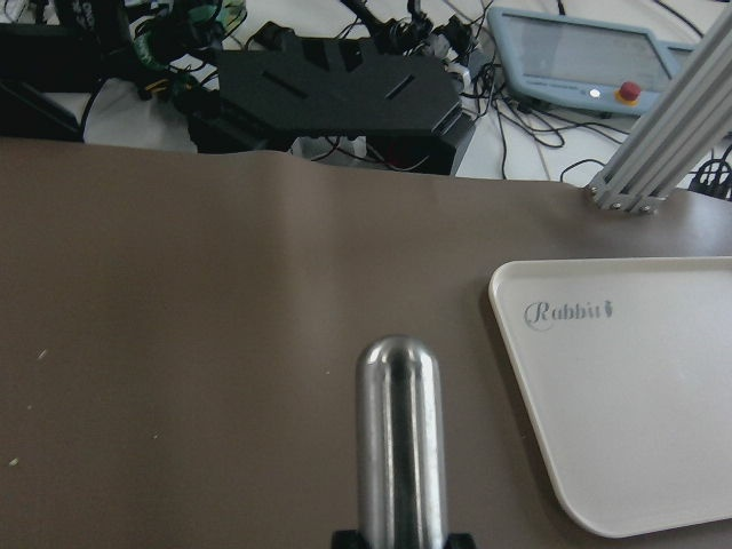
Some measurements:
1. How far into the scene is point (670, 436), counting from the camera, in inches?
It's 16.9 in away.
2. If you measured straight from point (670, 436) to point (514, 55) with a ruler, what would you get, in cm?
Straight line: 61.2 cm.
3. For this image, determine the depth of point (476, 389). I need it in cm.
Its depth is about 42.0 cm.
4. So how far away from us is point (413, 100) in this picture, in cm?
It's 61.4 cm away.
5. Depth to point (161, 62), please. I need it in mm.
It's 618 mm away.
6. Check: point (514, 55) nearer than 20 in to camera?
No.
